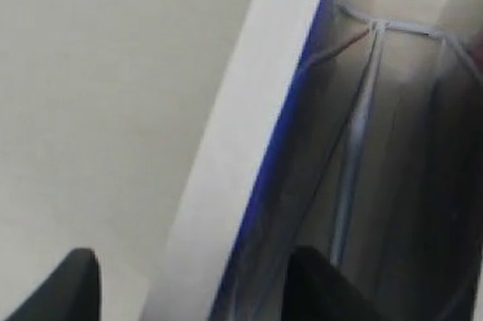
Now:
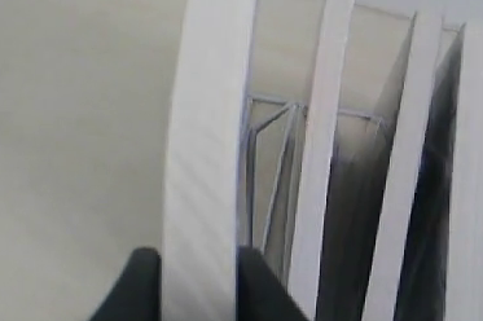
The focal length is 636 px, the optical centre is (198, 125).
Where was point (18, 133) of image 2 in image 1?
out of view
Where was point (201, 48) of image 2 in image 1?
moved
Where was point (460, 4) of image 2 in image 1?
out of view
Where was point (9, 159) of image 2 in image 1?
out of view
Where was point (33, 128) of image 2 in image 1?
out of view
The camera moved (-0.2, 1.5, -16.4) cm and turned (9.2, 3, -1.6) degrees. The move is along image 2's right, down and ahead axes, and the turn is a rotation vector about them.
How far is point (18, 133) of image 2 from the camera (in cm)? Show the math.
Same point in image 1: out of view, so can't triangulate
Depth by eye ≈ 51.7 cm
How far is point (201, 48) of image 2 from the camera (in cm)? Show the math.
Same point in image 1: it moved, so can't triangulate
Depth by eye ≈ 10.5 cm
